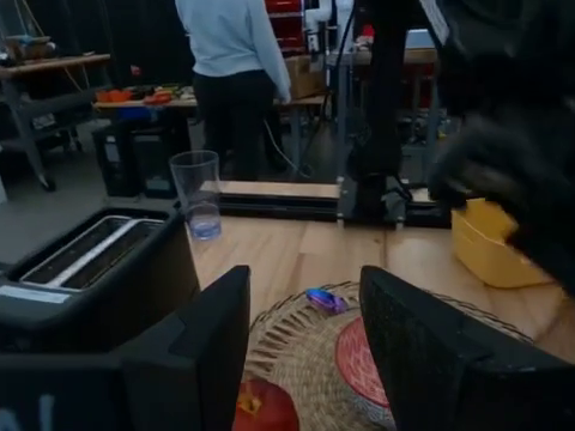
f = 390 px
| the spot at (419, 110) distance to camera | 3.36 meters |
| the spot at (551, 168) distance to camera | 0.21 meters |
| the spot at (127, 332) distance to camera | 0.36 meters |
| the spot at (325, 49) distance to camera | 2.53 meters |
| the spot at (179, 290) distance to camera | 0.44 meters |
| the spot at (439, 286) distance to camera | 0.55 meters |
